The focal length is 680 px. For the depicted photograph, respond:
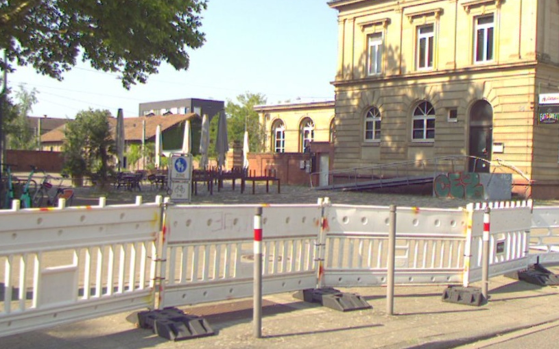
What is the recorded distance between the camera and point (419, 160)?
3440 cm

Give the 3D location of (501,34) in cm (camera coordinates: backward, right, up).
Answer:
(-3118, 1006, 609)

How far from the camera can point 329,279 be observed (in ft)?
25.4

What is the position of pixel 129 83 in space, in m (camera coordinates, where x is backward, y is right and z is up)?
(-31.69, -7.03, 4.08)

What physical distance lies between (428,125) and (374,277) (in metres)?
27.6

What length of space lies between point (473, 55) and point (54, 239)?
2975 centimetres

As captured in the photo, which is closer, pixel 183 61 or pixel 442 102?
pixel 183 61

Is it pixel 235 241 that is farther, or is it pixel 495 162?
pixel 495 162

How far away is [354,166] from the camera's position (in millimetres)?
37770

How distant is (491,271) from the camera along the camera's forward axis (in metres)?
9.06

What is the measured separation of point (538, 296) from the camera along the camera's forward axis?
8468mm

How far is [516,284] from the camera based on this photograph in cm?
924

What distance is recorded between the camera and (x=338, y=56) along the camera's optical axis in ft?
127

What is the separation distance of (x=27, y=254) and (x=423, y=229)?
4869 mm

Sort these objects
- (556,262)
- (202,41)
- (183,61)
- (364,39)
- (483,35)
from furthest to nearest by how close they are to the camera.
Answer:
(364,39) > (483,35) > (202,41) > (183,61) > (556,262)

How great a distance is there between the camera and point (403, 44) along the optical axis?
35.4 metres

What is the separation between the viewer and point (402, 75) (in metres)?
35.2

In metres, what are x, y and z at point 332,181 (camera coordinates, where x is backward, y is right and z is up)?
(-39.39, 3.07, -0.37)

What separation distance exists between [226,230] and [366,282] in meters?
2.14

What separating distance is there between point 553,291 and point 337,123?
30202mm

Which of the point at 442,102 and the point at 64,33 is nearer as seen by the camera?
the point at 64,33

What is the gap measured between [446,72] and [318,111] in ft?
51.0

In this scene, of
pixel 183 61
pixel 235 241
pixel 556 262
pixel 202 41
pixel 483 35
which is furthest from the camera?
pixel 483 35
